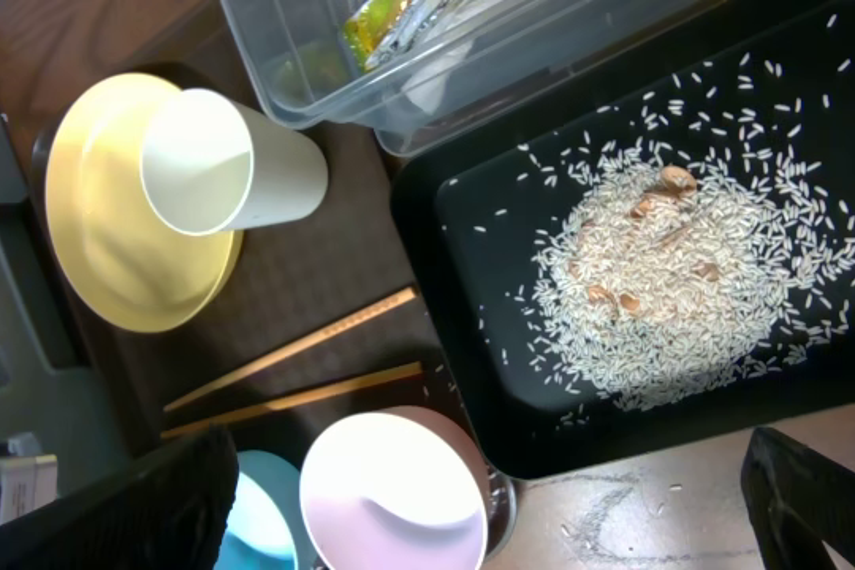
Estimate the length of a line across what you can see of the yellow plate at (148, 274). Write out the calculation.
True size ≈ 18.1 cm
Edge pixels: (84, 94), (182, 322)
Size in pixels = √((182 - 84)² + (322 - 94)²) = 248 px
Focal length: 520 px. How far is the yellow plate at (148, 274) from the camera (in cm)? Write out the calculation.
Depth = focal length · true size / size in pixels = 520 · 18.1 / 248 = 38.0 cm
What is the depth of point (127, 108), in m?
0.375
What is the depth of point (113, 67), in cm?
38.9
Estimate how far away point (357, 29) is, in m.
0.295
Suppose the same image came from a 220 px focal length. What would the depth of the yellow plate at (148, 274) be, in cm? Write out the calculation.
Depth = focal length · true size / size in pixels = 220 · 18.1 / 248 = 16.1 cm
